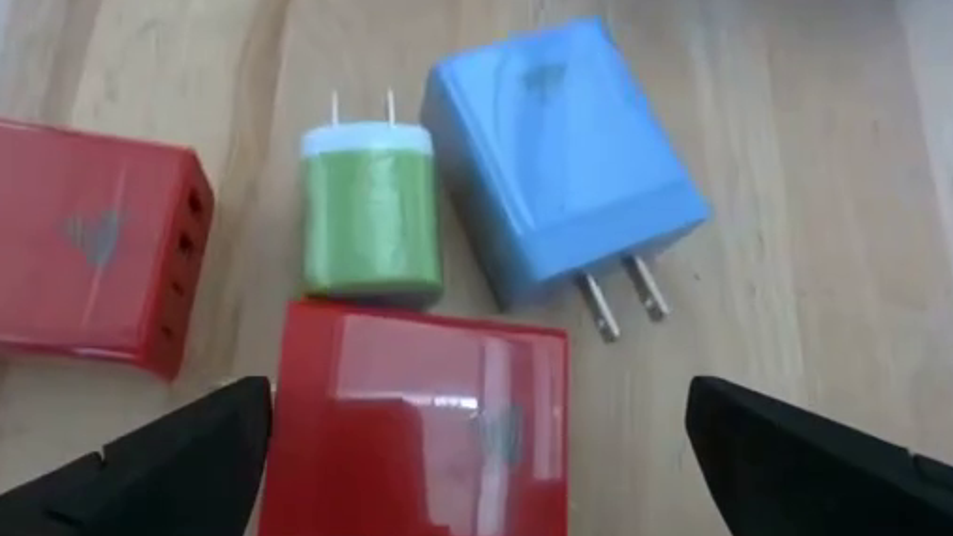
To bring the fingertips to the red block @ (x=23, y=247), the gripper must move 80 mm to the left, 27 mm up and 7 mm forward.
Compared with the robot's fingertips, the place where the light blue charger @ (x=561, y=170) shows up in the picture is higher.
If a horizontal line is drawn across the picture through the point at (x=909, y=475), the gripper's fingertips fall above it.
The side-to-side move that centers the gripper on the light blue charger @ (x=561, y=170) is 18 mm to the right.
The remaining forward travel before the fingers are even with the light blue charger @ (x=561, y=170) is 30 mm.
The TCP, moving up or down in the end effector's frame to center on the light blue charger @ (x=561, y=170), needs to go 36 mm up.
